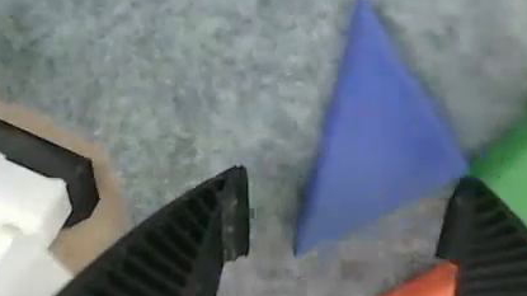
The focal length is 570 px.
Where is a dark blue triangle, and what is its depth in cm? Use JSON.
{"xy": [387, 150], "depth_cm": 13.2}
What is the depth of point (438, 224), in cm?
14.4
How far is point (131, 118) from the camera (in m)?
0.133
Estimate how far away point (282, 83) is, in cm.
12.8
